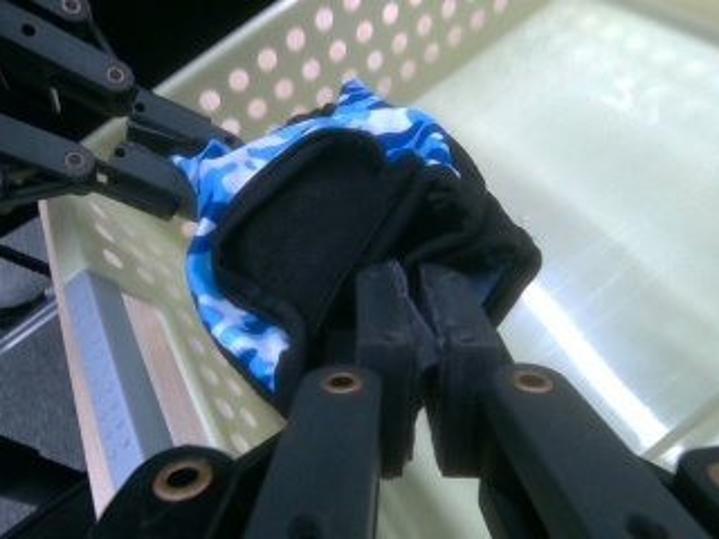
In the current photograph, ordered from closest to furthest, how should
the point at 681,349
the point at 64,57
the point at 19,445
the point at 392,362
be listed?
the point at 392,362 → the point at 64,57 → the point at 681,349 → the point at 19,445

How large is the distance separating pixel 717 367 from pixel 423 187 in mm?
130

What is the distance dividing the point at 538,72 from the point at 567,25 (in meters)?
0.04

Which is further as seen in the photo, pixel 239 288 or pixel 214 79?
pixel 214 79

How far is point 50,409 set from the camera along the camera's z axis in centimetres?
109.1

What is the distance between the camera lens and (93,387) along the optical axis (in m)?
0.13

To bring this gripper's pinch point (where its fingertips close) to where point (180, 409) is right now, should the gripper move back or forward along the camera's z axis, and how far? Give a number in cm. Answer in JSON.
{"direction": "forward", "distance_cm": 3.3}

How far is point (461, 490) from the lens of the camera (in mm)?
166

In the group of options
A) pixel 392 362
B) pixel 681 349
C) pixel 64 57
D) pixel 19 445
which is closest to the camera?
pixel 392 362

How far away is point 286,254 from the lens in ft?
0.35

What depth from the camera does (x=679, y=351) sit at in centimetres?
16.6

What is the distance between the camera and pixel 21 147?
0.14m

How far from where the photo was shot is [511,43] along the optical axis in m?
0.26

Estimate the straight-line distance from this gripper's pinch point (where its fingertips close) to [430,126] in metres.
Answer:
0.04

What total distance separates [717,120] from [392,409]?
212 millimetres

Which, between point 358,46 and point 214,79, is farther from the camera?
point 358,46

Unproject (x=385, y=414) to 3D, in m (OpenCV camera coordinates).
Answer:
(0.004, 0.022, 0.074)

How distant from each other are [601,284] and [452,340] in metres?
0.14

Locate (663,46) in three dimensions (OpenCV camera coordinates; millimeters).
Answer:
(144, -106, 229)

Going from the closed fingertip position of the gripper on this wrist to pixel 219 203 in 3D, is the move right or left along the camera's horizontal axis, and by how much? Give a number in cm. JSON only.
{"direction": "left", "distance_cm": 4.2}

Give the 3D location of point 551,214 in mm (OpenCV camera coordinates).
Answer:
(82, -23, 207)

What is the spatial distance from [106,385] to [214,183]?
0.06 m

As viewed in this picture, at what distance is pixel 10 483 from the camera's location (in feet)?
1.43

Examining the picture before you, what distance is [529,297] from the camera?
0.633 ft

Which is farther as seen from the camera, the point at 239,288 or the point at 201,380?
the point at 201,380

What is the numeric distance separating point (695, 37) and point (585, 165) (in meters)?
0.09

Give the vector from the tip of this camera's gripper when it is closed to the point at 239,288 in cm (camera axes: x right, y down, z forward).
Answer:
(-3.4, -0.3, -1.0)
